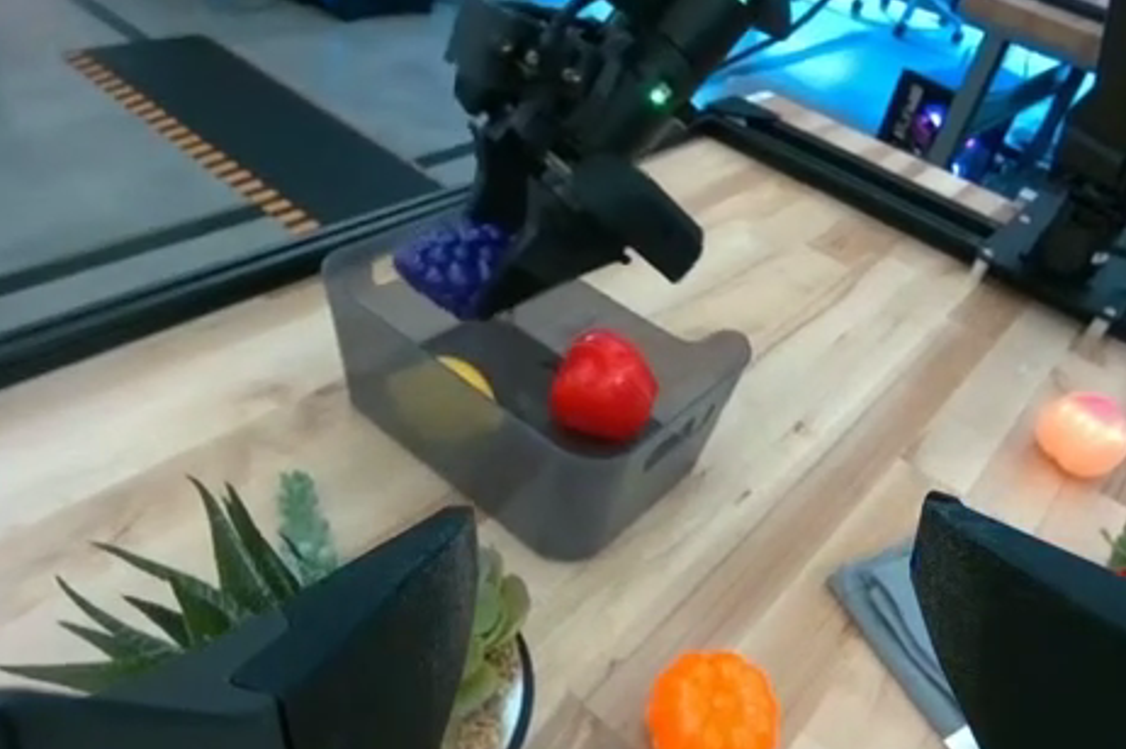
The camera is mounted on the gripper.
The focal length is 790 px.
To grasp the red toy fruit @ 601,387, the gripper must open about 2.1 inches.
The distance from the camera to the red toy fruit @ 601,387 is 16.5 inches.
